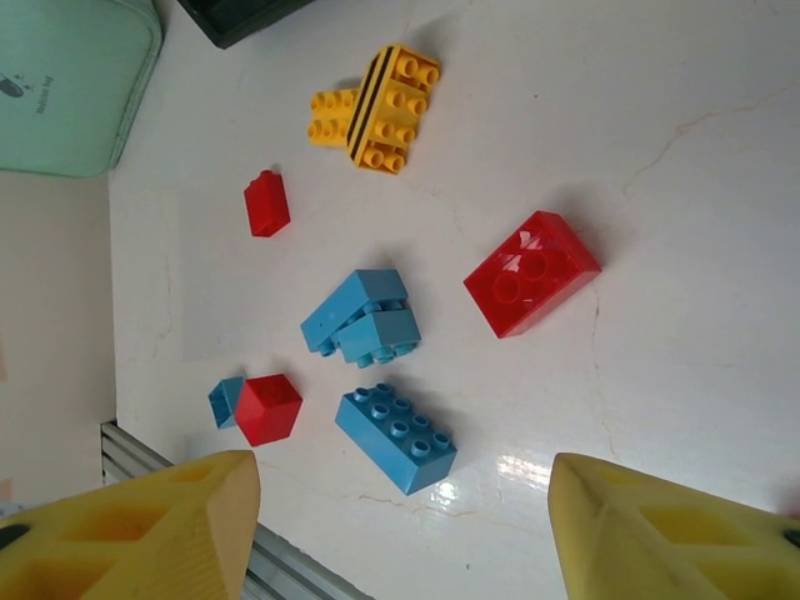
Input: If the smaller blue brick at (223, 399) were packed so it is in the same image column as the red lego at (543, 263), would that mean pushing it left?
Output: no
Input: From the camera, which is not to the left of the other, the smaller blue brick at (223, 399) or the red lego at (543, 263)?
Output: the red lego
